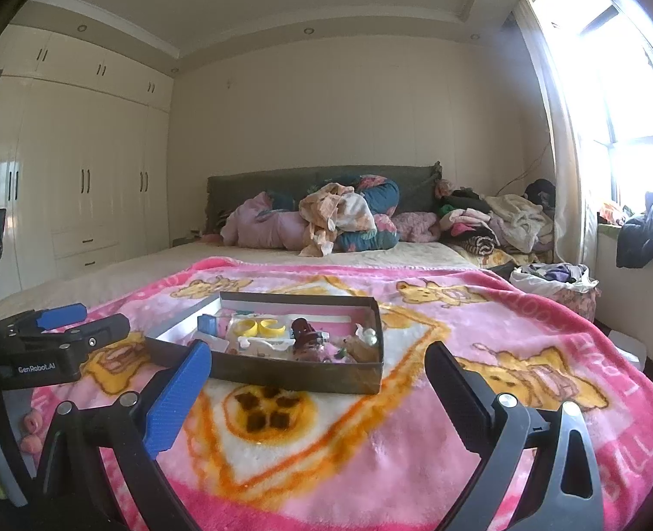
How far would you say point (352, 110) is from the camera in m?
2.211

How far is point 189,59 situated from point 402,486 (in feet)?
11.962

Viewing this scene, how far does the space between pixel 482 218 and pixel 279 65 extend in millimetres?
2477

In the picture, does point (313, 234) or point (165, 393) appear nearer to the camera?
point (165, 393)

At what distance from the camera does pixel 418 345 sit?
344 millimetres

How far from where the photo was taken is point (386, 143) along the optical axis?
221.2cm

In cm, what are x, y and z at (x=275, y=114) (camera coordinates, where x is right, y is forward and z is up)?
(-50.1, 232.8, 152.6)

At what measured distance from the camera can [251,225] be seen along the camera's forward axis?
1603 mm

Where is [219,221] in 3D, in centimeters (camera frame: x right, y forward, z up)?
(-93.4, 216.9, 38.5)

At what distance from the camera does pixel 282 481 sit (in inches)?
5.81

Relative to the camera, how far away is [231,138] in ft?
7.985

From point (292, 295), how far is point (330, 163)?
2.097 metres

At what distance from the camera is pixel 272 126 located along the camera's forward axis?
235.3cm

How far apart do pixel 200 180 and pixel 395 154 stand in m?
2.040

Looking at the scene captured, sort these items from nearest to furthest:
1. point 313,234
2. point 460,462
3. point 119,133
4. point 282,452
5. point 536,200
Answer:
1. point 460,462
2. point 282,452
3. point 313,234
4. point 536,200
5. point 119,133

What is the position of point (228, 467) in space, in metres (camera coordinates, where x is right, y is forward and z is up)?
(-0.077, 0.154, -0.161)

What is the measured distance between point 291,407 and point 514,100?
3190 mm

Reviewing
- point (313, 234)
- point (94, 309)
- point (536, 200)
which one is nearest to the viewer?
point (94, 309)

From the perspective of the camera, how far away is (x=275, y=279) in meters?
0.731

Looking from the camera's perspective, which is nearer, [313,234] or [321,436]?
[321,436]

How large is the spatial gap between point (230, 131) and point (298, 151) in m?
0.823

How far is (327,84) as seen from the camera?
2193 mm

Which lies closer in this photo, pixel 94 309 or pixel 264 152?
pixel 94 309
